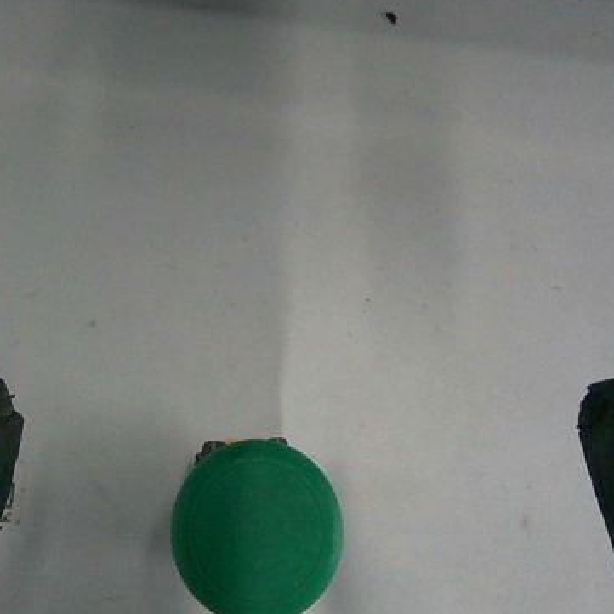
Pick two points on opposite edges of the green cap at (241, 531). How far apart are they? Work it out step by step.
Real span ≈ 3.7 cm
Opposite edges: (170, 531), (342, 531)
Apparent span = 342 − 170 = 172 px
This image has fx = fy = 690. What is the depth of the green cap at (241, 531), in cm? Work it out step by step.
Distance from the camera = focal length × real span ÷ apparent span = 690 × 3.7 ÷ 172 = 14.8 cm
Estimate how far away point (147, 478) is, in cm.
21.9
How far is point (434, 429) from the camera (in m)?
0.23
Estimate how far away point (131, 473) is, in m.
0.22
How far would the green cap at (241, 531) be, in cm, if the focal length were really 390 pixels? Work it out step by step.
Distance from the camera = focal length × real span ÷ apparent span = 390 × 3.7 ÷ 172 = 8.4 cm
